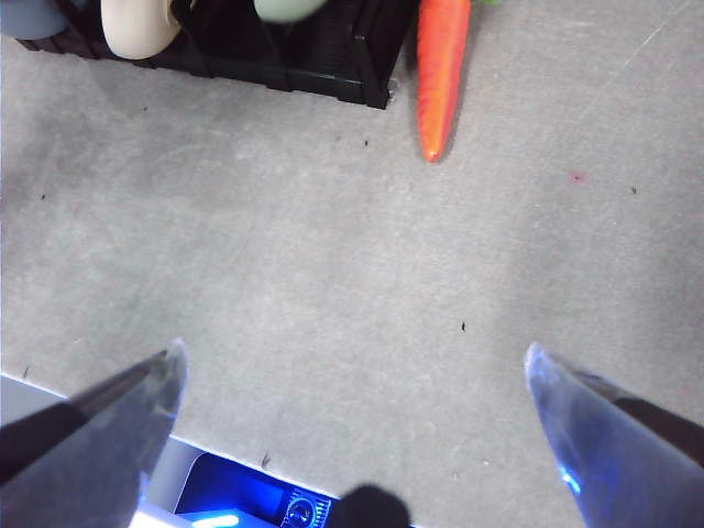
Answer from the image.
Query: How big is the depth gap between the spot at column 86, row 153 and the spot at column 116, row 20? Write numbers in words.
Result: Four inches
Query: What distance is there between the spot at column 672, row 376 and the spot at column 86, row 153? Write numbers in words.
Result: Nineteen inches
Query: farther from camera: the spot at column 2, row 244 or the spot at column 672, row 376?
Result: The spot at column 2, row 244
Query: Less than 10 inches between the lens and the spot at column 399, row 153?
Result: No
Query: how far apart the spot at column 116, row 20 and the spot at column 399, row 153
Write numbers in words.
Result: Nine inches
